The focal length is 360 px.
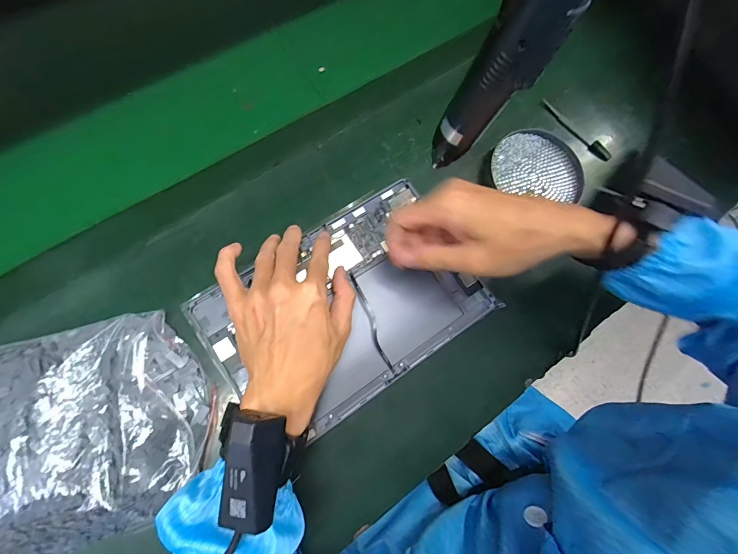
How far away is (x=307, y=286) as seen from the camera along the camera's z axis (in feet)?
0.94

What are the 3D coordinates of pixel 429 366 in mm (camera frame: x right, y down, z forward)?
(66, 98, 394)

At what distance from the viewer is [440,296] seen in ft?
1.23

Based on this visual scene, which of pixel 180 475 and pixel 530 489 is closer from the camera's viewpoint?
pixel 180 475

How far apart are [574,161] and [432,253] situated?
0.887 ft

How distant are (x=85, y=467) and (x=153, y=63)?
0.58 metres

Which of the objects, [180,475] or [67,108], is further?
[67,108]

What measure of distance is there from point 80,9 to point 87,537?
655mm

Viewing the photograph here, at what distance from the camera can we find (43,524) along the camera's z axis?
285 mm

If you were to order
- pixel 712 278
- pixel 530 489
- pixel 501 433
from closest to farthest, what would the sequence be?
1. pixel 712 278
2. pixel 530 489
3. pixel 501 433

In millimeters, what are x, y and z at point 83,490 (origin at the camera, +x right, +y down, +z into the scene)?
(-228, 171, 290)

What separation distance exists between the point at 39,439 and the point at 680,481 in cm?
47.6

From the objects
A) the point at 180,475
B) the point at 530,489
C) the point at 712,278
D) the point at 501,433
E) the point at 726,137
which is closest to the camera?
the point at 712,278

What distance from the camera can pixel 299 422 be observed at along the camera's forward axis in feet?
0.92

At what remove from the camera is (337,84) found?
0.45 m

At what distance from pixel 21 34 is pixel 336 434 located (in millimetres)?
687

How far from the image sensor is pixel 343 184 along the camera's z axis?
0.42m

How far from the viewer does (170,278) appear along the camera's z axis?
36.2 cm

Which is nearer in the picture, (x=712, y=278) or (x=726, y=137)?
(x=712, y=278)

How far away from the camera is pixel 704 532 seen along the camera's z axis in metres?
0.20

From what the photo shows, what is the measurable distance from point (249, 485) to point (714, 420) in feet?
1.02

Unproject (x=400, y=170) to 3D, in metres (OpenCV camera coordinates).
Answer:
(0.037, -0.125, 0.425)

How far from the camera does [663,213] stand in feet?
0.88
